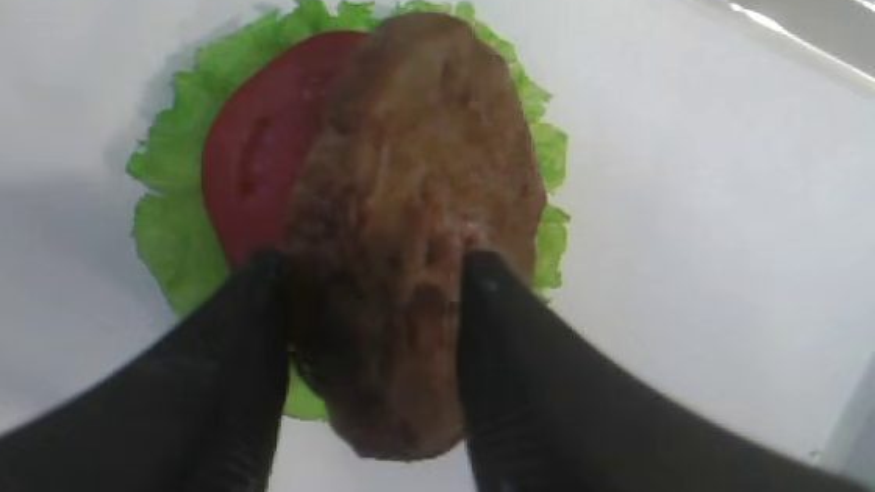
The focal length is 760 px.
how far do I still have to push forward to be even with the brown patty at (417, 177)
~1.9 cm
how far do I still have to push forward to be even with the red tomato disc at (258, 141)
~9.1 cm
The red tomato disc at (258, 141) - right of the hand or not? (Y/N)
N
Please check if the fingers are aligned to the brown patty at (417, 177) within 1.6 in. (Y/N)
Y
